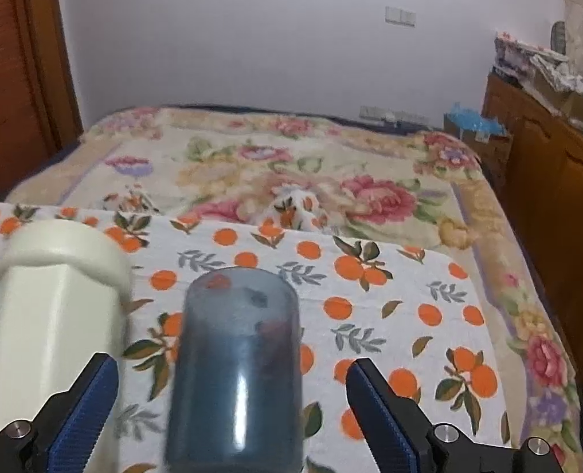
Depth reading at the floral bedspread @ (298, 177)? Approximately 925 mm.
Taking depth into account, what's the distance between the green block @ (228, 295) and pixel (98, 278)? Not in view.
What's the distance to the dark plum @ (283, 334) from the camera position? Can't see any dark plum.
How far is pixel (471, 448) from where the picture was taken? Approximately 66 mm.
